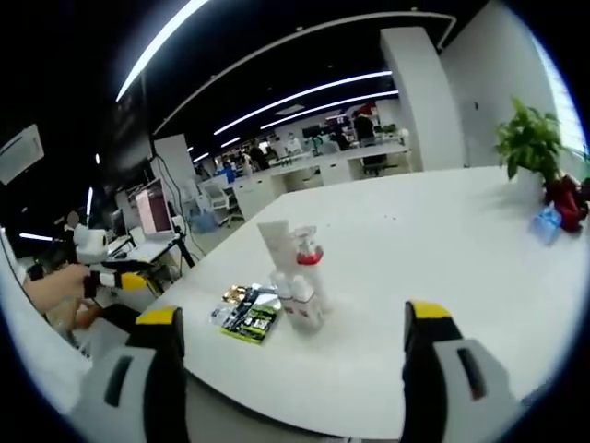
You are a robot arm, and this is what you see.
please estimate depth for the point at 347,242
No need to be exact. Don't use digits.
Fifty-four centimetres.

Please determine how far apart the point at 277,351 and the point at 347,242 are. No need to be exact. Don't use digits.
Thirty-six centimetres.

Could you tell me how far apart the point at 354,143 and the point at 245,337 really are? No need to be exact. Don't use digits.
Four hundred twenty-eight centimetres.

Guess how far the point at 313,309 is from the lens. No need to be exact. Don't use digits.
Twenty-eight centimetres.

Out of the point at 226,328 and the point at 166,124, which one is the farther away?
The point at 166,124.

